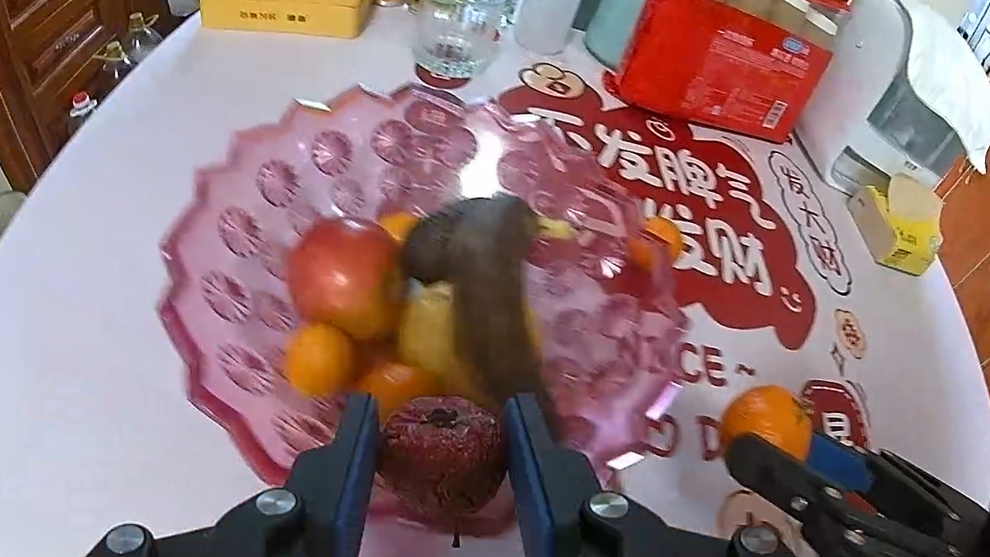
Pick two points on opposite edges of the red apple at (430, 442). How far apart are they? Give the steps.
Physical size ≈ 3.1 cm
Opposite edges: (395, 409), (491, 498)
Size in the image = √((491 − 395)² + (498 − 409)²) = 131 px
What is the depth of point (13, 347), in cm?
24.0
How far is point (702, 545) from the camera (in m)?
0.068
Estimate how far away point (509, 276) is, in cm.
22.0
